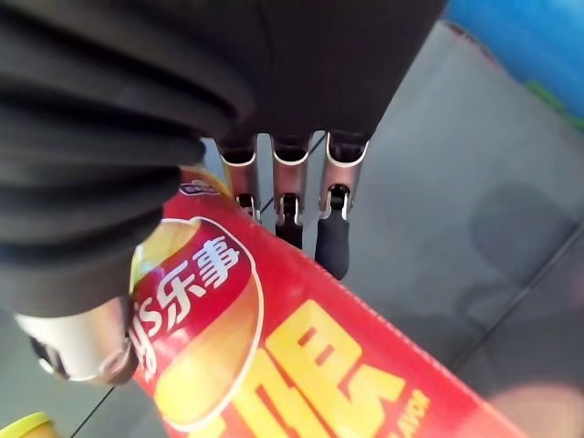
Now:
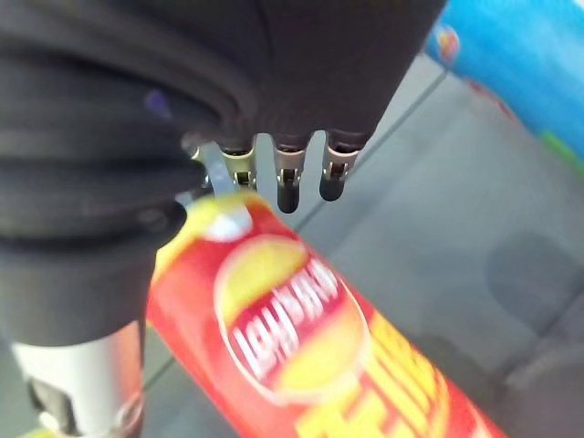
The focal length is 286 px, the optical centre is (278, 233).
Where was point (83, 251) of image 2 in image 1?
on the gripper
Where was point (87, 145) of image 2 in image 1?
on the gripper
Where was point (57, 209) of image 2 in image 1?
on the gripper
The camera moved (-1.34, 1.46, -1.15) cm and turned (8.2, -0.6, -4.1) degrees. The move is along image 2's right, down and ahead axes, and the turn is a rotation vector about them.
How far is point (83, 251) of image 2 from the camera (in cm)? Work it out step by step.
Match in image 1: it moves with the camera, so can't triangulate
Depth by eye ≈ 5.4 cm
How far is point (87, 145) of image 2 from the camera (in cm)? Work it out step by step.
Match in image 1: it moves with the camera, so can't triangulate
Depth by eye ≈ 4.5 cm
